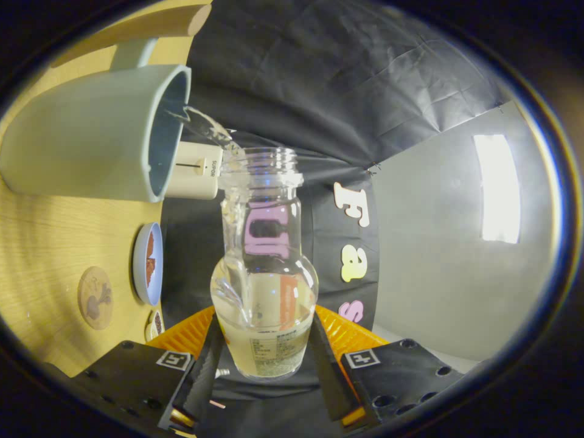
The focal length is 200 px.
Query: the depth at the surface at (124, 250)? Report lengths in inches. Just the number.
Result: 9.3
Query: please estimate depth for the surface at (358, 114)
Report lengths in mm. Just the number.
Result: 919
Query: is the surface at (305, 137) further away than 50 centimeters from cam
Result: Yes
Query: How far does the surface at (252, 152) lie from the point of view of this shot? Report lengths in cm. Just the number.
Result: 8.5
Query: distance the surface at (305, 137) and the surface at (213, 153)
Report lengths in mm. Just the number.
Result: 723
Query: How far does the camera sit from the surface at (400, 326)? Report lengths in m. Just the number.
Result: 1.535
